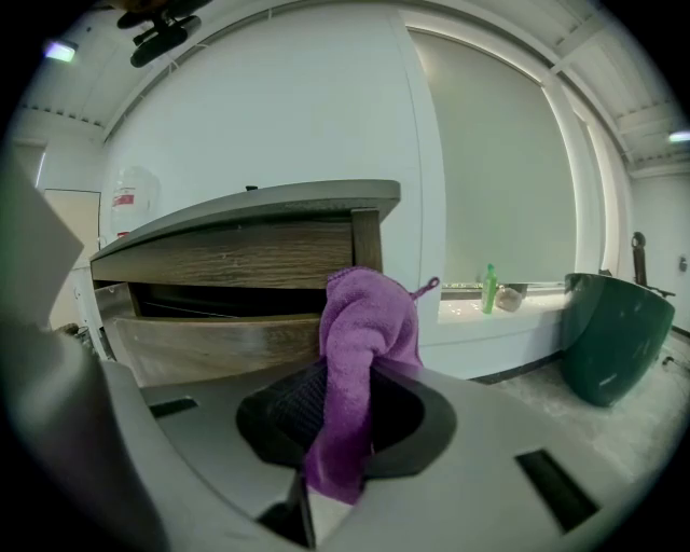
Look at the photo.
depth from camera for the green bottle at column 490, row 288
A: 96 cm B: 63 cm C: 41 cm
B
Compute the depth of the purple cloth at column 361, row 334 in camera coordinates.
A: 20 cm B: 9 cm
B
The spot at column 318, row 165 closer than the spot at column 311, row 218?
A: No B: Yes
A
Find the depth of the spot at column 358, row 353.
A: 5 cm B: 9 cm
B
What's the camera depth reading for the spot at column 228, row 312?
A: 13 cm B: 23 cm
A
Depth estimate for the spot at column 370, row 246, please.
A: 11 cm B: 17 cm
A
